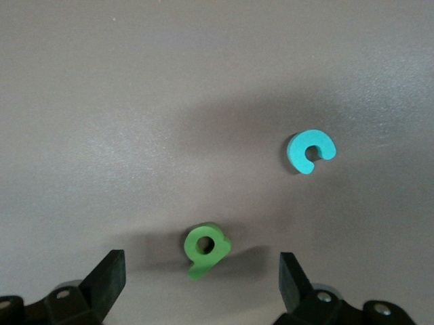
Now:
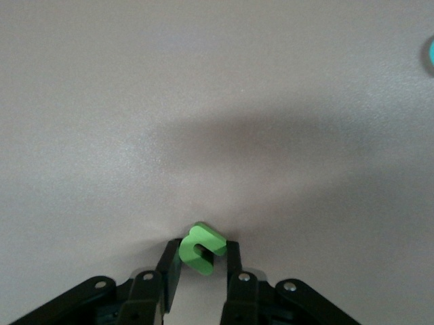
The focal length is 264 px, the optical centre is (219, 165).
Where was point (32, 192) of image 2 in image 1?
out of view
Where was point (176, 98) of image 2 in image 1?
[59, 192]
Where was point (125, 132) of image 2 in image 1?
[15, 222]
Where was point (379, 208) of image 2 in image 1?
[249, 291]
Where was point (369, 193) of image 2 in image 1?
[239, 277]
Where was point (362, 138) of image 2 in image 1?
[230, 228]
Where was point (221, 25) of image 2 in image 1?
[95, 126]
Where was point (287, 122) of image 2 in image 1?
[160, 214]
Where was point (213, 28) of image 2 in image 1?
[88, 129]
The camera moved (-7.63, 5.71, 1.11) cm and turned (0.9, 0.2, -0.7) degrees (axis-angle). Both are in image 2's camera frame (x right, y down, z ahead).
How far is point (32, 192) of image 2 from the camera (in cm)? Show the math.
In image 1: out of view, so can't triangulate
Estimated depth: about 15.8 cm
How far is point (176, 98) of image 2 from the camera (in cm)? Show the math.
In image 1: (59, 192)
Lens distortion: small
With the camera's turn undone = (59, 192) rotated by (-0.9, -0.2, 0.7) degrees = (57, 194)
Shift in x = 57 - 176 = -119 px
Pixels from centre = 57 - 219 = -162 px
Depth = (focal length * move right - pixels from centre * move ahead) / shift = (264 * (-7.63) - (-162) * 1.11) / (-119) = (-2014.32 - (-179.82)) / (-119) = -1834.5 / (-119) = 15.4 cm
